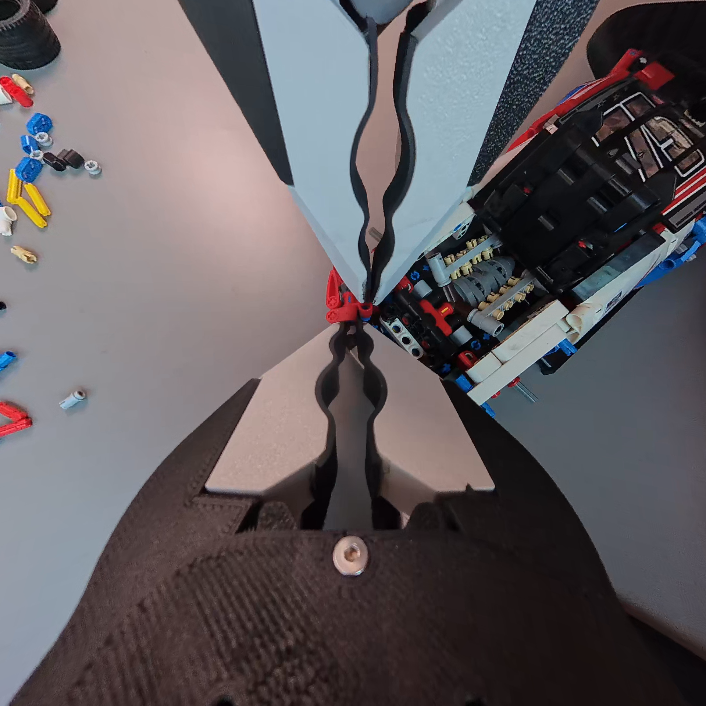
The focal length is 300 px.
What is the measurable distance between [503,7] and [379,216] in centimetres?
13.4

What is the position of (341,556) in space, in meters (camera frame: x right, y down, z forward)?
(-0.002, 0.035, 0.052)

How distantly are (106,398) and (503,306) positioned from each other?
0.690 ft

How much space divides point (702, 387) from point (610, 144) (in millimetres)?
162

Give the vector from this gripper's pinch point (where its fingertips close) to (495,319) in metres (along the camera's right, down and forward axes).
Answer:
(0.069, -0.002, -0.009)

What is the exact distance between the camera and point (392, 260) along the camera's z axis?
0.116m

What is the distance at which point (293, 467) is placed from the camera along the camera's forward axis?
0.069 meters

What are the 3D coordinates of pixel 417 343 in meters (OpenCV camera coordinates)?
(0.033, -0.005, 0.153)

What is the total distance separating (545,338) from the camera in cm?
13.9

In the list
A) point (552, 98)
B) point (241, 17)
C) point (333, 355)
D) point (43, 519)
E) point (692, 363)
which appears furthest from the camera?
point (552, 98)

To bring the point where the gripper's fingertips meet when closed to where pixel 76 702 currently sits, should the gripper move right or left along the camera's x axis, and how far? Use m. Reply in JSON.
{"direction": "left", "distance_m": 0.034}

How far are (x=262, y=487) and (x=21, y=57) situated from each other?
0.329m

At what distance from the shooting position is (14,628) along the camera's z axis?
128 mm

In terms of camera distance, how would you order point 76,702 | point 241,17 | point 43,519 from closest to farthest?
point 76,702 → point 241,17 → point 43,519

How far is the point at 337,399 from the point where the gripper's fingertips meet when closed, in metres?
0.043

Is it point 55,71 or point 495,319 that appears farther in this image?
point 55,71

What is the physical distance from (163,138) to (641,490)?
1.199 feet

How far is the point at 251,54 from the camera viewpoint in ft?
0.229

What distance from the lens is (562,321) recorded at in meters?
0.143

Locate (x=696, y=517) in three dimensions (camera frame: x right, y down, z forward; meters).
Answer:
(0.190, 0.091, 0.164)

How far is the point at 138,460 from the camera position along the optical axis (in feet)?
0.490

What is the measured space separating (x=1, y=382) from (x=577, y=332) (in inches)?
11.46

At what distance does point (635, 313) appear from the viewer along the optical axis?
19.4 centimetres

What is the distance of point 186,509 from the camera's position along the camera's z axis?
2.37 inches

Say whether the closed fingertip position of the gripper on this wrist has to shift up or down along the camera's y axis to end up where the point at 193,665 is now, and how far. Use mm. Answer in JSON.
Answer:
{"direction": "down", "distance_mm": 56}

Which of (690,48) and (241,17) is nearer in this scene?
(241,17)
